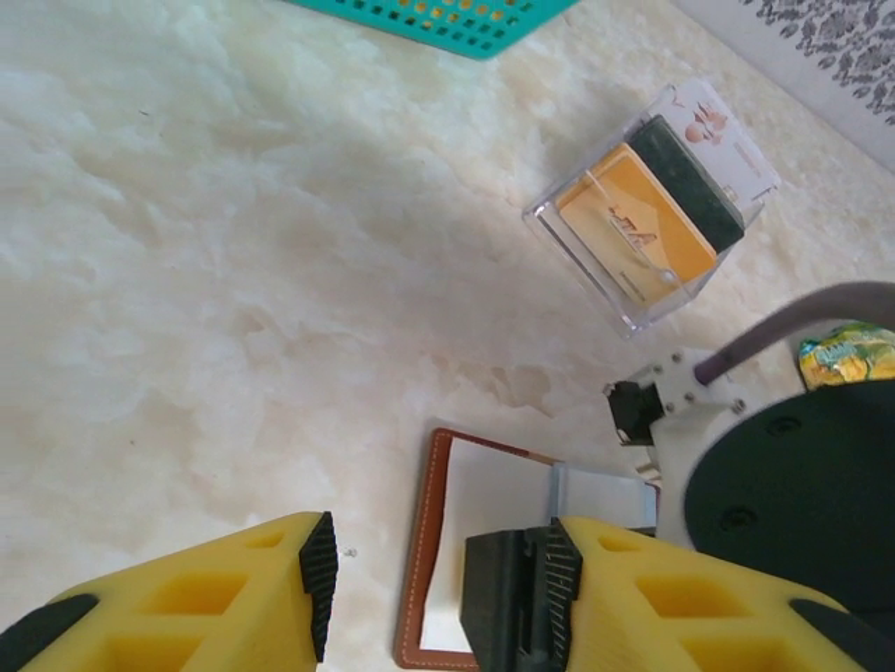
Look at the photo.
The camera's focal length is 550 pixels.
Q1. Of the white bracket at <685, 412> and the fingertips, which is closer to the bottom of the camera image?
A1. the fingertips

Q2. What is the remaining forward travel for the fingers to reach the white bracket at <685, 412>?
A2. around 0.095 m

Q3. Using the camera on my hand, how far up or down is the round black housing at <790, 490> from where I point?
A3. 0.001 m up

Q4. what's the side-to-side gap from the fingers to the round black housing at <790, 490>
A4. 0.066 m to the right

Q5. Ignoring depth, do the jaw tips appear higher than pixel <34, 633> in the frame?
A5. yes

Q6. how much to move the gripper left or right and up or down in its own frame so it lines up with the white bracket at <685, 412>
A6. 0.086 m to the right / 0.036 m down

